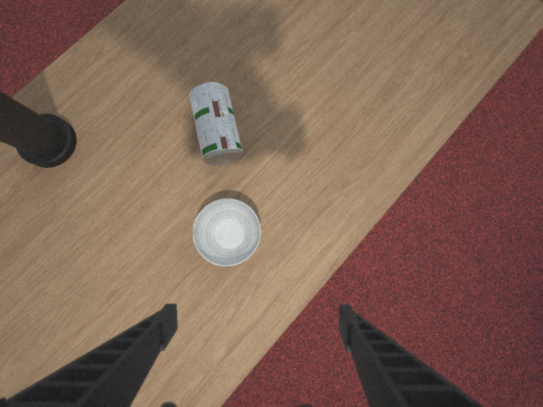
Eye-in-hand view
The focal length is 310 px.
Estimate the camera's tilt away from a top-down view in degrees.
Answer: 10
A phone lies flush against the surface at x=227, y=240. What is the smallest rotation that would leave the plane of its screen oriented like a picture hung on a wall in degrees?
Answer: 90
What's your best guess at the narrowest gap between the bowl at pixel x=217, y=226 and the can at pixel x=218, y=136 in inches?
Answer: 3
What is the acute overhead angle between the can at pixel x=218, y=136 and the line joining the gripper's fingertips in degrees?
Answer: 76
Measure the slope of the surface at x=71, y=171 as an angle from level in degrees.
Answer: 0
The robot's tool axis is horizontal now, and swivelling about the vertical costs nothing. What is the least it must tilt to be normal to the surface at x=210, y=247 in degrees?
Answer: 42
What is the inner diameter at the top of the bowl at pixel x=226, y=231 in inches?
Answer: 4
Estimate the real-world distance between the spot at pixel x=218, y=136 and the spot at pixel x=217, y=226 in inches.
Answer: 6
